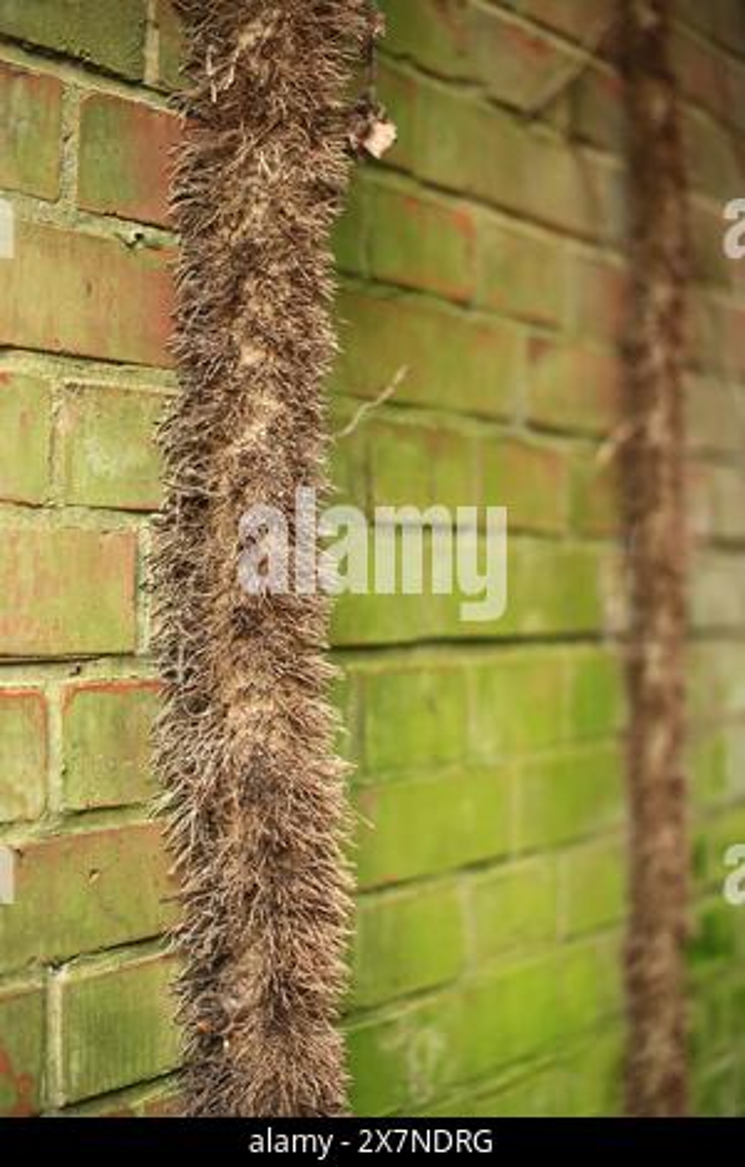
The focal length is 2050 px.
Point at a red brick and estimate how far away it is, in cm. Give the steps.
Location: (125, 160)
Endpoints: (115, 98), (142, 222)
Span in the image = sqrt((142 - 115)^2 + (222 - 98)^2) = 127 px
Actual span ≈ 6.7 cm
Distance = focal length * actual span / span in the image = 2050 * 6.7 / 127 = 108.1 cm
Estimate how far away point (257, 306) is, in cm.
108.9
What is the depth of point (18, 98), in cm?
102.7
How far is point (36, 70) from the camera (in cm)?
103.5
